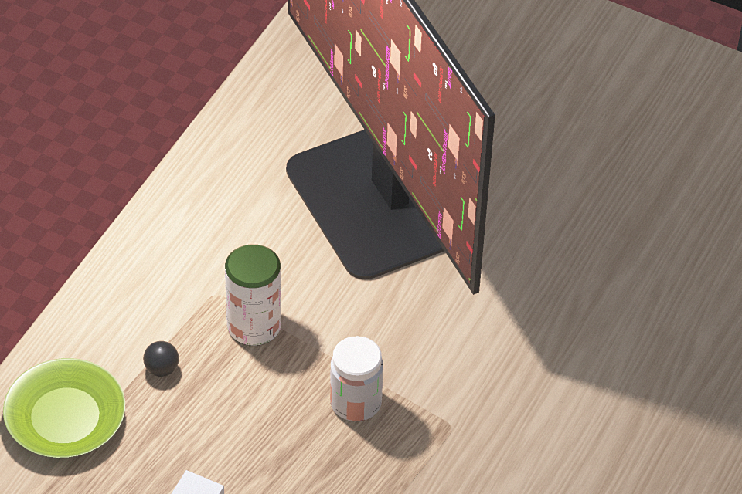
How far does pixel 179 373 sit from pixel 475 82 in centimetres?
60.4

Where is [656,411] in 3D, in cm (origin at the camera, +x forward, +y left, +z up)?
(302.4, -34.0, -19.6)

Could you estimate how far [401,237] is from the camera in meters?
3.170

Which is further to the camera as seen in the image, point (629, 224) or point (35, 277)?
point (35, 277)

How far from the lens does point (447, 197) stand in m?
2.957

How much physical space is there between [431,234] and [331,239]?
125 mm

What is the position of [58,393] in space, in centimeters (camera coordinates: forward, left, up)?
(301.6, 37.1, -17.4)

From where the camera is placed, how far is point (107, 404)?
2.999 m

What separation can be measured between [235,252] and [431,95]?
314 mm

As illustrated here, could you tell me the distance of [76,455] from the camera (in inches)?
115.75

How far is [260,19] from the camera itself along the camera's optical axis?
178.47 inches

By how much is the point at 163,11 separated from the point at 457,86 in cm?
181.4

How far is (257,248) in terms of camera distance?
118.49 inches

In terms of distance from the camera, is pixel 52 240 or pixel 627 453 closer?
pixel 627 453

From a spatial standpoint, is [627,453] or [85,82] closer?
[627,453]

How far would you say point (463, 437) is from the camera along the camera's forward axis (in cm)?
299.4

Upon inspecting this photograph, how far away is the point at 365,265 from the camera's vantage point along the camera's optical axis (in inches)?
123.65

